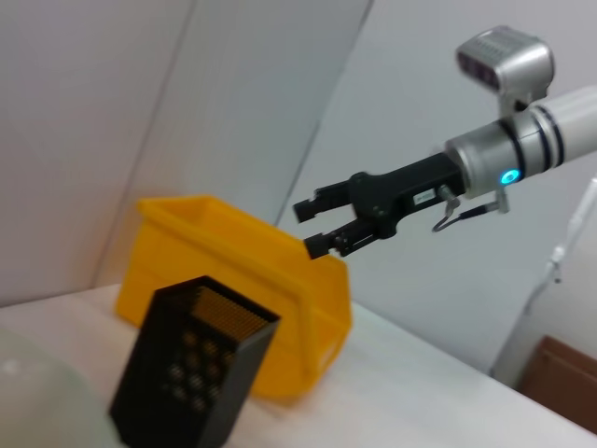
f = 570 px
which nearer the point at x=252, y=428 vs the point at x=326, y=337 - the point at x=252, y=428
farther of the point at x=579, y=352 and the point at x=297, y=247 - the point at x=579, y=352
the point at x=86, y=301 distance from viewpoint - 0.562 metres
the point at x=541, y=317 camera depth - 2.732 metres
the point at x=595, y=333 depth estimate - 2.654 metres
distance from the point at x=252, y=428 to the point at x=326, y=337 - 0.140 metres
